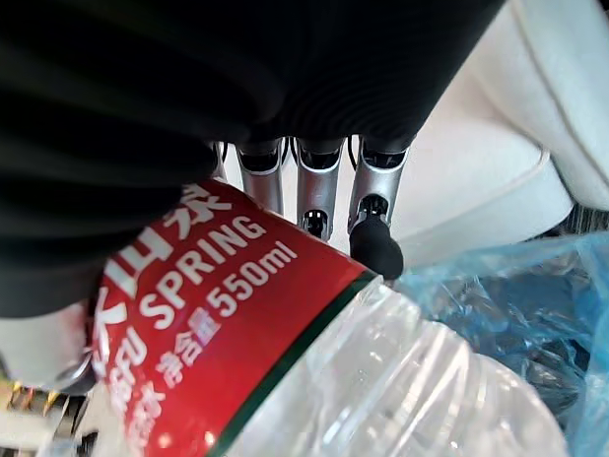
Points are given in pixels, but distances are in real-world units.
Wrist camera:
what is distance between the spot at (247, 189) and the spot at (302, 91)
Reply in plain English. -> approx 7.5 cm
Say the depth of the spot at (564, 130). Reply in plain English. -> Looks like 32.4 cm.
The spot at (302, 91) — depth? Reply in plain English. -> 6.4 cm, roughly.
